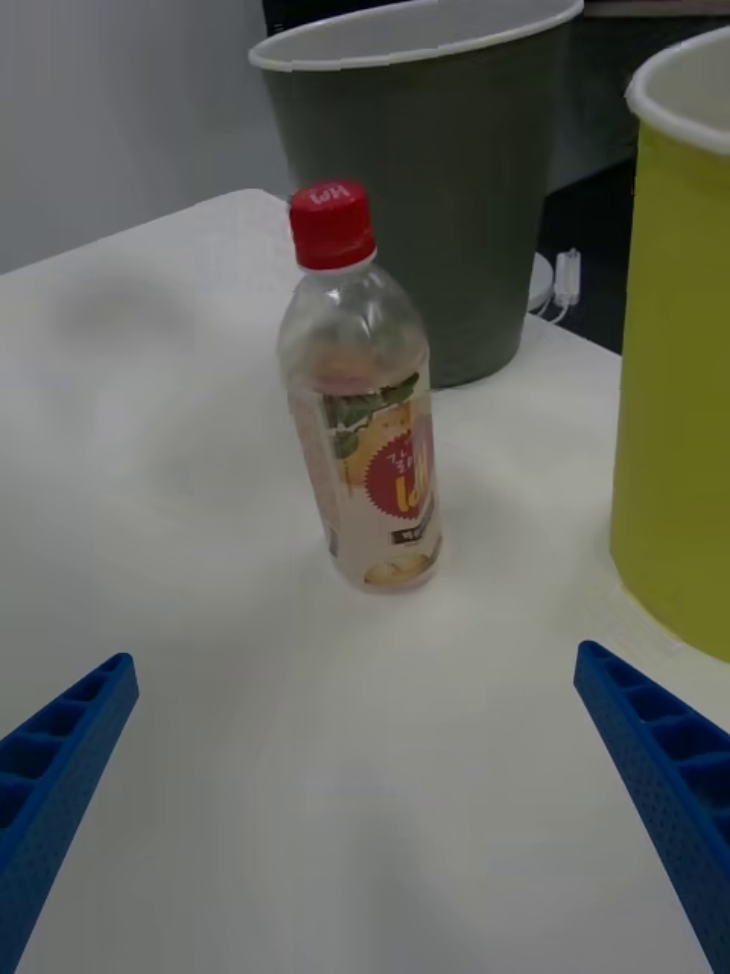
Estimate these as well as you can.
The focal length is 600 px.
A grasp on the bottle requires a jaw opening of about 6.3 cm.
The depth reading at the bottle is 26.8 cm.
